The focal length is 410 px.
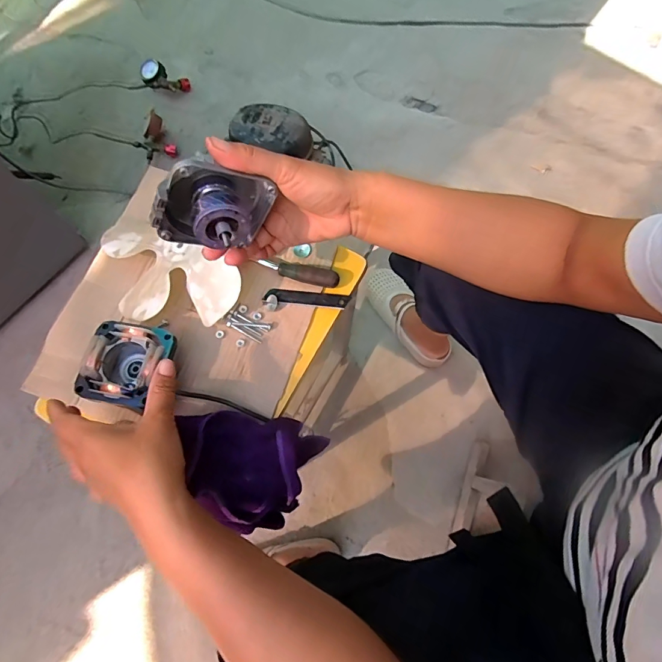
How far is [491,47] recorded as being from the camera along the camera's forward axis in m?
1.111

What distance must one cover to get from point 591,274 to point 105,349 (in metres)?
0.454

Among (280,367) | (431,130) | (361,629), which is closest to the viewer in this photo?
(361,629)

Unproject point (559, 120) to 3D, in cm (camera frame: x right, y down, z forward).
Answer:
(59.3, -54.6, 105.2)

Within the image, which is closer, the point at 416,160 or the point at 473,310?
the point at 473,310

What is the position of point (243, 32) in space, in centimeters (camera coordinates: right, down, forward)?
(-25.0, -85.0, 115.6)

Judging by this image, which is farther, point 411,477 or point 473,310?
point 411,477

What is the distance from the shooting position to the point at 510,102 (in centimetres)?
109.6

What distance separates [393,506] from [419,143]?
90.0 centimetres

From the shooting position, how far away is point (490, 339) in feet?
1.536

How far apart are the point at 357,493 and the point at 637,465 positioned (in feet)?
1.970

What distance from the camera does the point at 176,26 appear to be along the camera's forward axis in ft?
3.848

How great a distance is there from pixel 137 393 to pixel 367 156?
0.942 metres

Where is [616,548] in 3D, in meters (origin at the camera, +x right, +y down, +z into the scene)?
(0.193, 0.147, 0.274)

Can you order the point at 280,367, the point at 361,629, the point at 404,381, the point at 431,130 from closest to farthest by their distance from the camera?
the point at 361,629 → the point at 280,367 → the point at 404,381 → the point at 431,130

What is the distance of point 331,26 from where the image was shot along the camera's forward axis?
116.6cm

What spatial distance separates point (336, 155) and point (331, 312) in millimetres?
634

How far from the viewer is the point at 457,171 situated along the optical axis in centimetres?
106.7

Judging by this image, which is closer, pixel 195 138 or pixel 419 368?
pixel 419 368

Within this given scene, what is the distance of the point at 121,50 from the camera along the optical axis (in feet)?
3.868

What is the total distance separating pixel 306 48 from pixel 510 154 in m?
0.647

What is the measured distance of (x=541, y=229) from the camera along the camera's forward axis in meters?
0.348

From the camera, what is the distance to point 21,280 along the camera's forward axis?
0.915 meters
